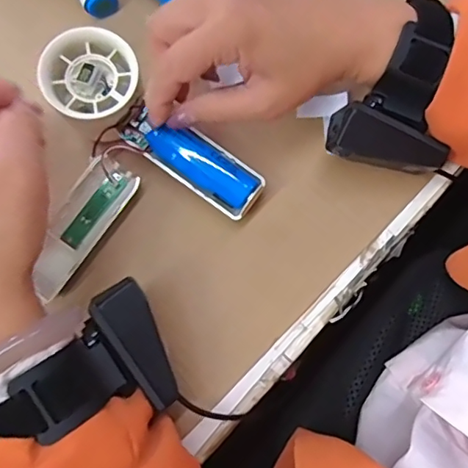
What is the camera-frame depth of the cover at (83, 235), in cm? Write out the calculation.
Edges: (129, 171), (36, 293)
True size parallel to the image plane ~ 9.8 cm
Apparent size = sqrt((129 - 36)**2 + (293 - 171)**2) = 153 px
Focal length ~ 530 px
Depth = focal length * true size / apparent size = 530 * 9.8 / 153 = 33.9 cm
